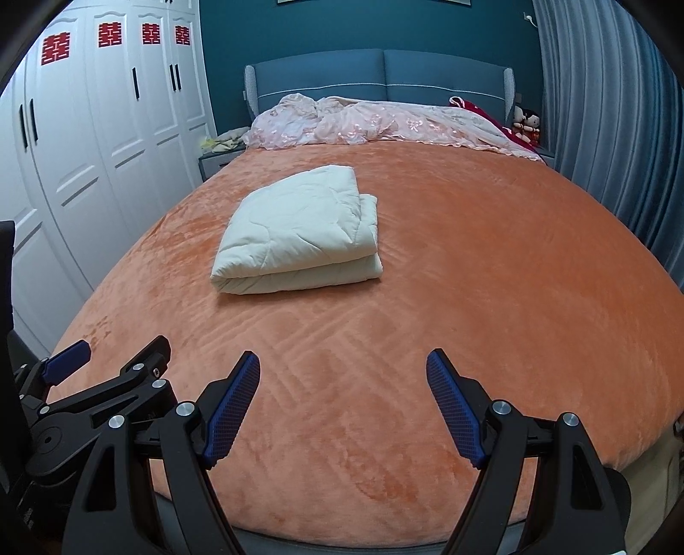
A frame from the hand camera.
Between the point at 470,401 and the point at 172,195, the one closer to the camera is the point at 470,401.
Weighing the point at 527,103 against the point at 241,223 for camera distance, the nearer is the point at 241,223.
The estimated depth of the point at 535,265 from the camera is 41.3 cm.
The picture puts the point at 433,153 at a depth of 101.6 cm.
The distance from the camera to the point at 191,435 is 6.7 cm.
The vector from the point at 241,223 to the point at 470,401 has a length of 42.1 cm.
